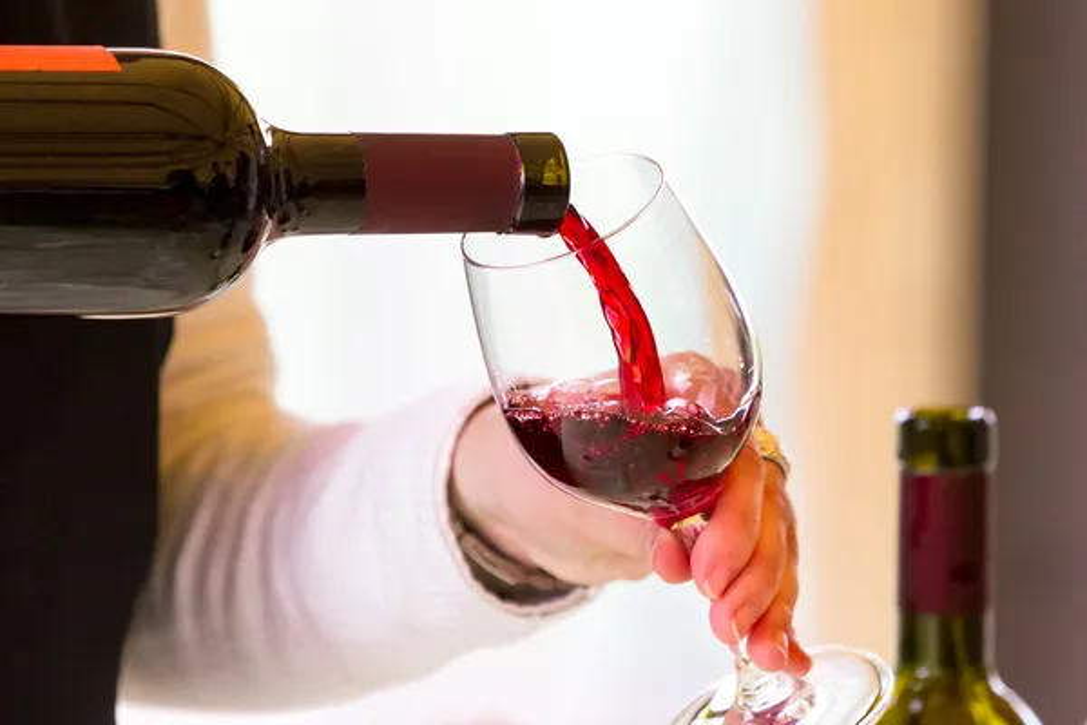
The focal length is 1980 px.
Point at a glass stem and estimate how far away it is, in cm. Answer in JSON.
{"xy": [747, 671], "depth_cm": 65.2}
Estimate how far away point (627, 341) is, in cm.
59.2
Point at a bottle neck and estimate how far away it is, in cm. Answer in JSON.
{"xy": [419, 183], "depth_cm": 52.5}
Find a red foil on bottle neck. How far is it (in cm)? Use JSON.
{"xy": [441, 183], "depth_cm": 52.5}
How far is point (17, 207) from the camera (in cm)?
50.3
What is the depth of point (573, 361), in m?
0.594
